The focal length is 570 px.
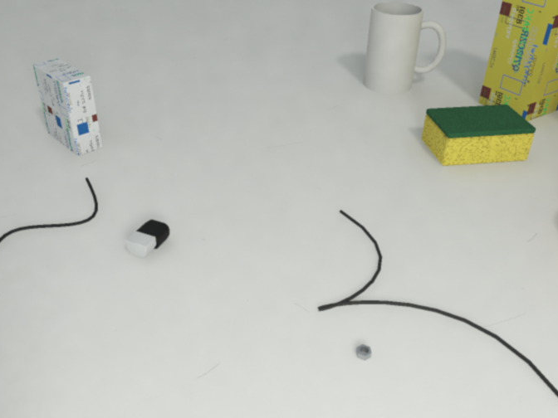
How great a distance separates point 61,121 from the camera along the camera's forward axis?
24.57 inches

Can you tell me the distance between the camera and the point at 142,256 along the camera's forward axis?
0.483 m

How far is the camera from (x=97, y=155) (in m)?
0.630

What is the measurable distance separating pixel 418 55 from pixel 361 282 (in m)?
0.571

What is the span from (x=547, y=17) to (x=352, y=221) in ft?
1.154

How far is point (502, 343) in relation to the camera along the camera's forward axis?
1.353 feet

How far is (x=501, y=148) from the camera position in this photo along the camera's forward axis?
624 mm

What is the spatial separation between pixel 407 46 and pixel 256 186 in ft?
1.051

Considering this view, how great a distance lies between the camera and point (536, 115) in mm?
731

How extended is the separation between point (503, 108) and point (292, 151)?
0.248 meters

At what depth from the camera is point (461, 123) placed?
2.050 feet

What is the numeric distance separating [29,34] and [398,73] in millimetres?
633

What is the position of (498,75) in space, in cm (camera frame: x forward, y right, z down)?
(73.1, 27.9, -17.0)

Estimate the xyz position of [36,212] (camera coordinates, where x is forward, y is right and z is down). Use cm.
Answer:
(53.6, -22.9, 0.4)

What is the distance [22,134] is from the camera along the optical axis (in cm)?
66.7

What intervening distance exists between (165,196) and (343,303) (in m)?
0.220

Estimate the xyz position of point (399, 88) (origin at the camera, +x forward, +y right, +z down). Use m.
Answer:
(0.788, 0.166, -0.166)

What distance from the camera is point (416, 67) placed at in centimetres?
79.5
